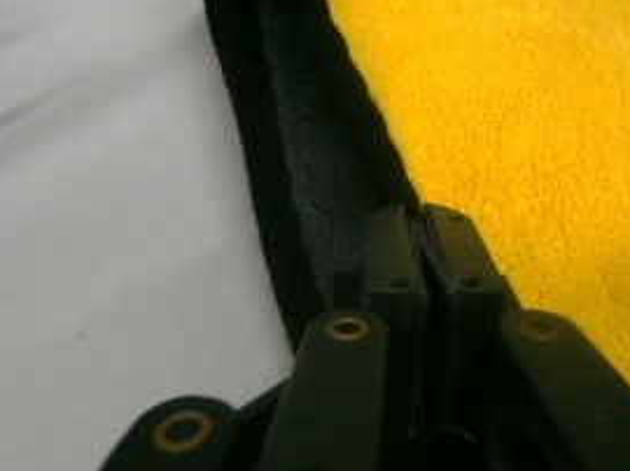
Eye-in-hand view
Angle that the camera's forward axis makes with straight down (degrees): 20°
